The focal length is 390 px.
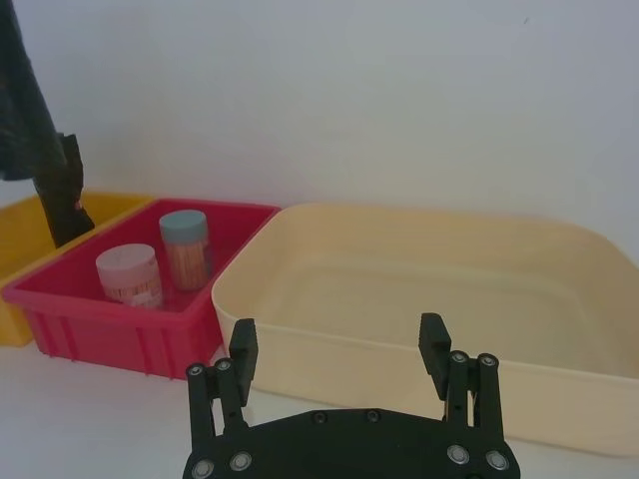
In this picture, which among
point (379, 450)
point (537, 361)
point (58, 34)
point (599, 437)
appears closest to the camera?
point (379, 450)

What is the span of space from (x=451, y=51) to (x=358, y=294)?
0.913ft

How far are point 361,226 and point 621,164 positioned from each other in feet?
0.940

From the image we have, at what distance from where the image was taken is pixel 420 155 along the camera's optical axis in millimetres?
463

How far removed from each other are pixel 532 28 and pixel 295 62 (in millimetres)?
247

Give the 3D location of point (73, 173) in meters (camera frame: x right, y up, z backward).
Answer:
(-0.295, 0.079, -0.463)

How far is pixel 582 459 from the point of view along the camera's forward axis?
0.275m

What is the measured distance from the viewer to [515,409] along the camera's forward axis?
0.886ft

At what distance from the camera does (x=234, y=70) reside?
47.4 centimetres

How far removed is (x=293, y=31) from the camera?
0.436m

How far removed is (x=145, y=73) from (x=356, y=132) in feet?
0.939

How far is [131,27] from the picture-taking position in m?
0.481

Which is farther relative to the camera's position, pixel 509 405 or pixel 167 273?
pixel 167 273

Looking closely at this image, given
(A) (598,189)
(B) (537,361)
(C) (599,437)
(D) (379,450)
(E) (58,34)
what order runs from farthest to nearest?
(E) (58,34)
(A) (598,189)
(B) (537,361)
(C) (599,437)
(D) (379,450)

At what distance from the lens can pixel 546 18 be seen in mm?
373

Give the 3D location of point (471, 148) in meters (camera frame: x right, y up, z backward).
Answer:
(0.171, 0.104, -0.444)

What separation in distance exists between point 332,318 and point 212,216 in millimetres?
226

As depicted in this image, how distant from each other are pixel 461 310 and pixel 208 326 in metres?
0.260

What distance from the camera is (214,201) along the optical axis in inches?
22.27

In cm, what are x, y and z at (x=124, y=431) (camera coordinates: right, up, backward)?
(-15.2, -14.8, -30.0)

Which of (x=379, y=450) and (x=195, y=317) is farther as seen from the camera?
(x=195, y=317)

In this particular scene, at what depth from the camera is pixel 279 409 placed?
313mm

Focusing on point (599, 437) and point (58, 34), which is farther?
point (58, 34)
